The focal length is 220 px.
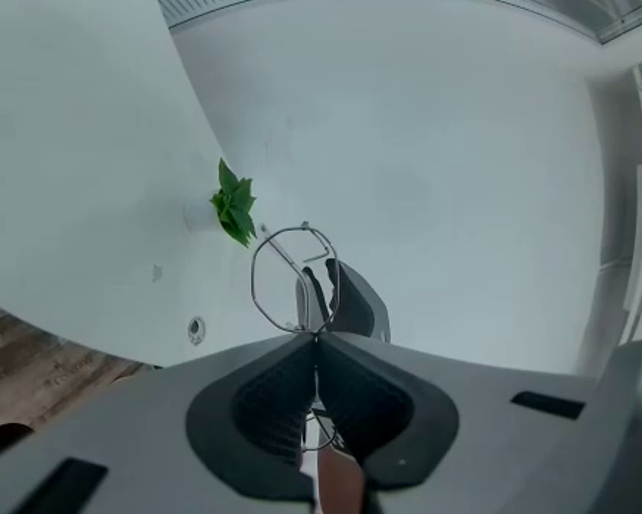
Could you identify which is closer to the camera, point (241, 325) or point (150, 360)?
point (150, 360)

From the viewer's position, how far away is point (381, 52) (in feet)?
1.46

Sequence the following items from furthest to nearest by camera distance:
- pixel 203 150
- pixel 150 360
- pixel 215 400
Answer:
1. pixel 203 150
2. pixel 150 360
3. pixel 215 400

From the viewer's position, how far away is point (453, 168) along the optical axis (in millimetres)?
643

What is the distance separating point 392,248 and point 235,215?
54.0 cm

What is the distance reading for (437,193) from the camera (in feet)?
2.23

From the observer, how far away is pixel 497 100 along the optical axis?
51.0 centimetres

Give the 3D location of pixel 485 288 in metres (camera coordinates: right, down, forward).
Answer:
(0.651, 0.145, 0.773)

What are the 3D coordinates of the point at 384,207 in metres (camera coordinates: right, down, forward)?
(0.210, -0.160, 0.703)

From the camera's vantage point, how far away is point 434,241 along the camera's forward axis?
741mm

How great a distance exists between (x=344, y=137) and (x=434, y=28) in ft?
1.43

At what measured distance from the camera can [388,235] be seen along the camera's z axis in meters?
0.74

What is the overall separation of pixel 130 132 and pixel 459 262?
3.316 feet

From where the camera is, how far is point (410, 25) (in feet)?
1.27

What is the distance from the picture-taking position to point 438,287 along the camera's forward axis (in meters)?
0.78

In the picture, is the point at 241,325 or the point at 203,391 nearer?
the point at 203,391

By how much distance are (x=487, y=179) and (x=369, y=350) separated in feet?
2.89

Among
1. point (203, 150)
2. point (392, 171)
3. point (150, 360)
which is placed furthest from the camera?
point (392, 171)

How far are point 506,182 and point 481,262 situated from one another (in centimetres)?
32.6

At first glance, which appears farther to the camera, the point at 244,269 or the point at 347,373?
the point at 244,269

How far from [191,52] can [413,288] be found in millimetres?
1054

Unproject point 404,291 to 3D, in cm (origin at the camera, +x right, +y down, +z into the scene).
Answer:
(30.4, 13.1, 78.9)

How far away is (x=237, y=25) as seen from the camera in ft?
1.23
